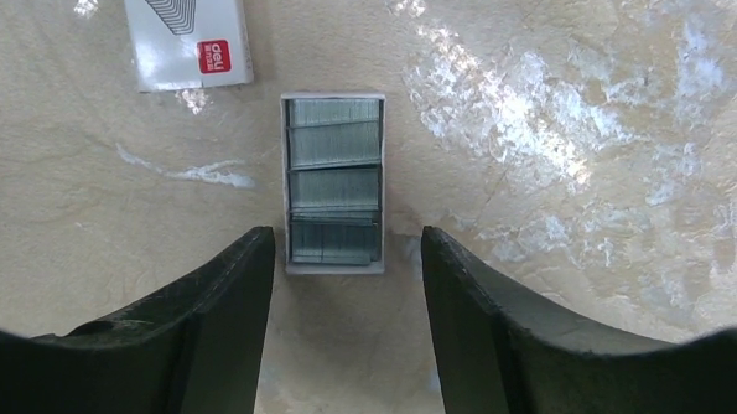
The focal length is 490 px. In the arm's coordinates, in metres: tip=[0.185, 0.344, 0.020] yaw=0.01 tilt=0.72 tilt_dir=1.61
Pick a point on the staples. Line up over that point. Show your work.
Staples: at (332, 186)
Where the gripper would land: (347, 232)
Gap right in the picture ≈ -0.005 m
Gap up in the picture ≈ 0.015 m
Picture right, in the arm's axes = (cos(yaw), sin(yaw)) = (cos(0.01), sin(0.01)) = (1.000, 0.010)
Picture up, in the arm's axes = (-sin(yaw), cos(yaw)) = (-0.010, 1.000)
Move = gap right × picture right + gap up × picture up = -0.005 × (1.000, 0.010) + 0.015 × (-0.010, 1.000) = (-0.005, 0.015) m
Goal = tip + move = (0.185, 0.344) + (-0.005, 0.015) = (0.180, 0.359) m
Length of the move = √((-0.005)² + 0.015²) = 0.016 m
Already lined up (within 0.02 m)? 0.016 < 0.02, so yes
